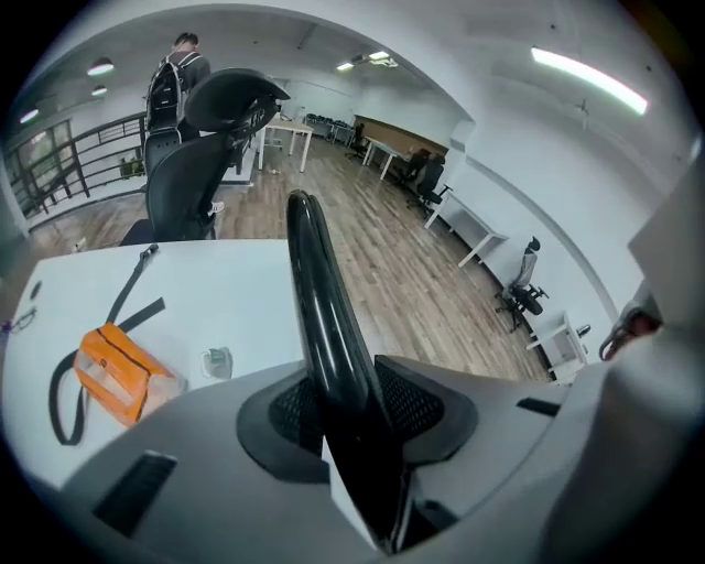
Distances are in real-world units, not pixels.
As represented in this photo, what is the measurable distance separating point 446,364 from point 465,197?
3.17m

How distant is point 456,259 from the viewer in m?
2.38

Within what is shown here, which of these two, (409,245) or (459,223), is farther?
(459,223)

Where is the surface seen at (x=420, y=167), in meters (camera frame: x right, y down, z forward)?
(1.526, -2.439, 3.193)

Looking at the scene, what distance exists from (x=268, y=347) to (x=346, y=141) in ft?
24.46

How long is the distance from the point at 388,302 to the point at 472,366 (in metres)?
1.01

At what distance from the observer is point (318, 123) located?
4837 millimetres

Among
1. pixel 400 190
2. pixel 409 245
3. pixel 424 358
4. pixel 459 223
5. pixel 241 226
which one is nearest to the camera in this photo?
pixel 424 358

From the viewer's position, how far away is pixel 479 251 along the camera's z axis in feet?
8.69

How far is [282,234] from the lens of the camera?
4.813ft

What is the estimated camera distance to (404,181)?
372.7 centimetres

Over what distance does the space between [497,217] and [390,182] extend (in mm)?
2647

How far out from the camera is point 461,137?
89.87 inches

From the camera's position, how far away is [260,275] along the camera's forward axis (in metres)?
0.30

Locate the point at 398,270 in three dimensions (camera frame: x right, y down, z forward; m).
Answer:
(0.484, -0.061, 1.713)

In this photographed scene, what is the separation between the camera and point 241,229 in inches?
52.01

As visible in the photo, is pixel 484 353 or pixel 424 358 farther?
pixel 484 353
